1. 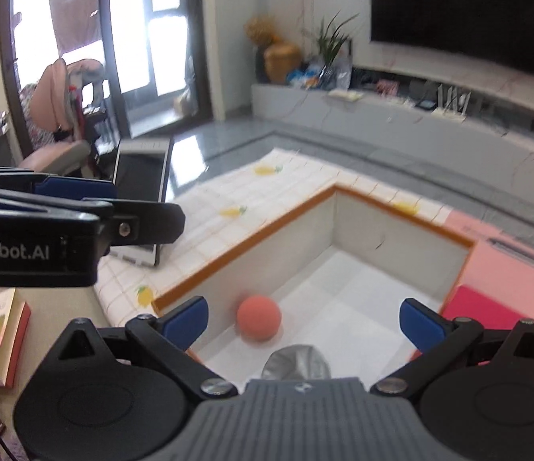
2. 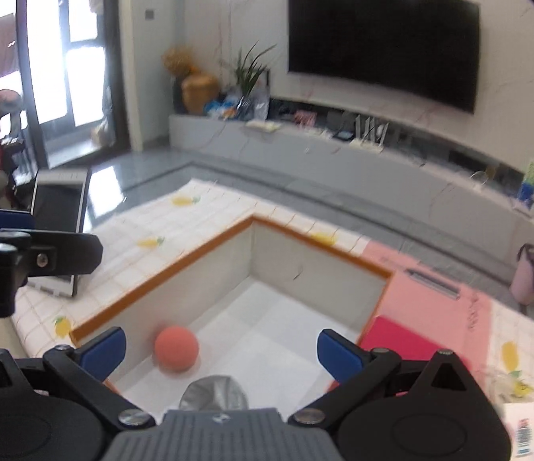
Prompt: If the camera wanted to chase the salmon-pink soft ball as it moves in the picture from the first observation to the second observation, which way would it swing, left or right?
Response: Left

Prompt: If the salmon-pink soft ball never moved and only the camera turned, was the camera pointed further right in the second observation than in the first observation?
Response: Yes

